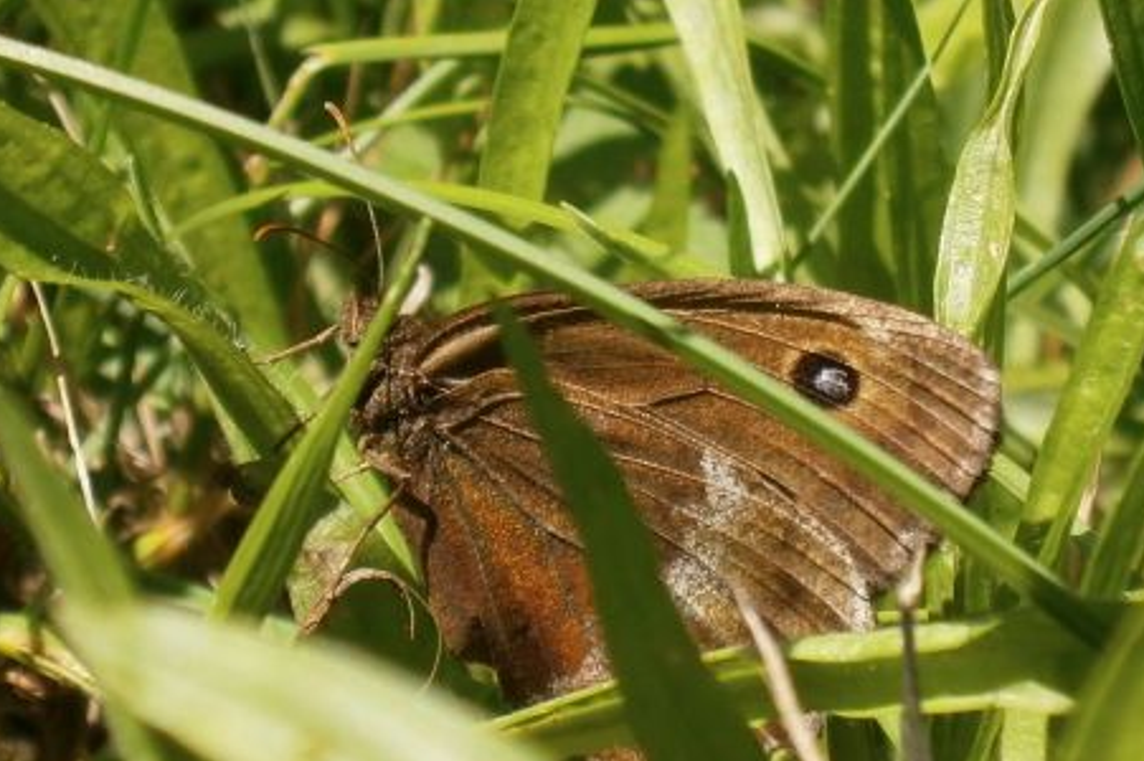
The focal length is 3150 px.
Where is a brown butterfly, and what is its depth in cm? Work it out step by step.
Pixel: (668, 462)
Edges: (399, 498), (993, 422)
Span in the image = sqrt((993 - 399)**2 + (498 - 422)**2) = 599 px
Physical span ~ 3.3 cm
Depth = focal length * physical span / span in the image = 3150 * 3.3 / 599 = 17.4 cm
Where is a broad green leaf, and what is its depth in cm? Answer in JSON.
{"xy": [115, 26], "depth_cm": 17.4}
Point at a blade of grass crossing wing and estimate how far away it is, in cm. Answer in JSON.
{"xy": [670, 681], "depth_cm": 13.2}
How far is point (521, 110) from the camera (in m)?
0.170
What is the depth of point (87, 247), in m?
0.151
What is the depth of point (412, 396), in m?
0.178
